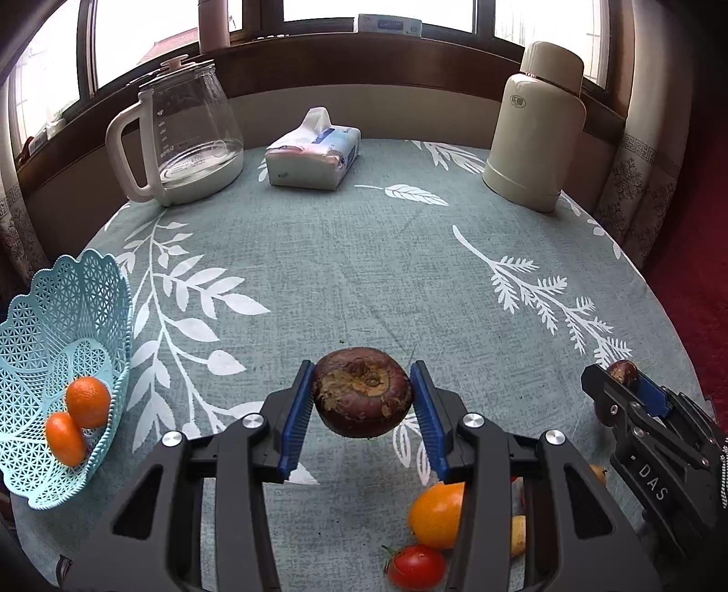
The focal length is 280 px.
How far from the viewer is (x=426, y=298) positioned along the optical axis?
0.210m

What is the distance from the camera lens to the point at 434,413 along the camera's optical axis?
3.25 inches

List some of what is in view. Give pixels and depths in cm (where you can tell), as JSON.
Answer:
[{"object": "dark brown water chestnut", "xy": [361, 398]}, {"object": "bench", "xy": [346, 272], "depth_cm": 22.4}]

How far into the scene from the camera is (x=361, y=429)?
0.321 feet

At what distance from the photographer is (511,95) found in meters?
0.253

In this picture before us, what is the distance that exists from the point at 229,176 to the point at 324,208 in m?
0.173

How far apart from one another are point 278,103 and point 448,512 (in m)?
0.621

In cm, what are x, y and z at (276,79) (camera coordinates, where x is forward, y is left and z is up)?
(40.1, 16.3, 42.1)

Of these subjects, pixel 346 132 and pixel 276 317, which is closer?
pixel 276 317

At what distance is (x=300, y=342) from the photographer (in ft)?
0.596

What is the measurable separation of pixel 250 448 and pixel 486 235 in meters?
0.274

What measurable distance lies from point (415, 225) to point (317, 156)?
0.140m

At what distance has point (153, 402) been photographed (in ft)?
0.465

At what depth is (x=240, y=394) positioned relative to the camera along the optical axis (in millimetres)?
155

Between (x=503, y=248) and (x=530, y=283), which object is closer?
(x=530, y=283)

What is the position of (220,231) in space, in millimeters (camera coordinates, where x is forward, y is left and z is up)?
(256, 144, 69)

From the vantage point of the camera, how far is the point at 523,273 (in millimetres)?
232

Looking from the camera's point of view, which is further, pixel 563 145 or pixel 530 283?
pixel 563 145
